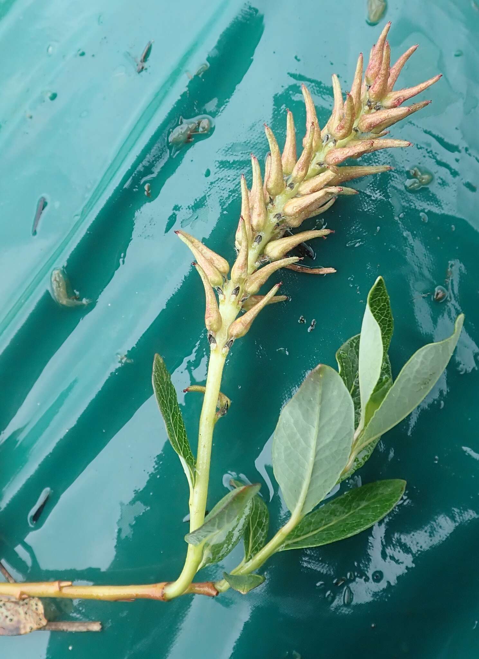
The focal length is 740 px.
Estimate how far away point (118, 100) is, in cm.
10.9
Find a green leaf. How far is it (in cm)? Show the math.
Pixel: (312, 440)
Opposite edges: (295, 513), (329, 367)
Span in the image = √((329 − 295)² + (513 − 367)²) = 150 px
Real span ≈ 1.6 cm
Depth = focal length × real span / span in the image = 740 × 1.6 / 150 = 7.9 cm
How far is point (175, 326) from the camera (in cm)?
10.6
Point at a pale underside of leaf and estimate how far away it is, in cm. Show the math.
Pixel: (374, 348)
Opposite edges: (363, 426), (381, 277)
Span in the image = √((381 − 363)² + (426 − 277)²) = 150 px
Real span ≈ 1.6 cm
Depth = focal length × real span / span in the image = 740 × 1.6 / 150 = 7.9 cm
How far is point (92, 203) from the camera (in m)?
0.11
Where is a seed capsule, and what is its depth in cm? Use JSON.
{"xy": [257, 198], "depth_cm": 8.8}
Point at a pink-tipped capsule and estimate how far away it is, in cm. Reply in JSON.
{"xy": [210, 304], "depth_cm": 8.6}
